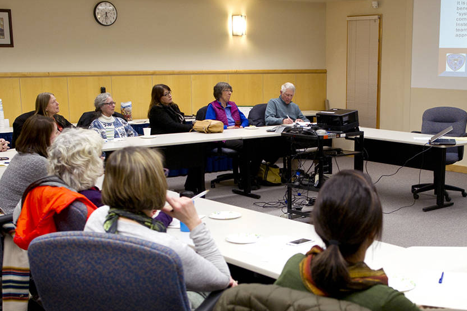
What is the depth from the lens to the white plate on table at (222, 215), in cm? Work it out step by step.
Edges: (208, 215), (241, 215)
True size across the line of sight ≈ 17.2 cm
Size in pixels = 241 − 208 = 33 px
Focal length ≈ 590 px
Depth = focal length × true size ÷ size in pixels = 590 × 17.2 ÷ 33 = 307.5 cm
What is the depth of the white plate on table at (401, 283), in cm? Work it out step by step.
Edges: (388, 281), (415, 287)
True size across the line of sight ≈ 9.5 cm
Size in pixels = √((415 − 388)² + (287 − 281)²) = 28 px
Depth = focal length × true size ÷ size in pixels = 590 × 9.5 ÷ 28 = 200.2 cm
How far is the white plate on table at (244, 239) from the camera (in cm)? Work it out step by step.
Edges: (225, 238), (259, 238)
True size across the line of sight ≈ 14.9 cm
Size in pixels = 259 − 225 = 34 px
Depth = focal length × true size ÷ size in pixels = 590 × 14.9 ÷ 34 = 258.6 cm
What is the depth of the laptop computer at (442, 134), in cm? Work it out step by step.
Edges: (428, 141), (455, 141)
True size across the line of sight ≈ 26.6 cm
Size in pixels = 455 − 428 = 27 px
Depth = focal length × true size ÷ size in pixels = 590 × 26.6 ÷ 27 = 581.3 cm
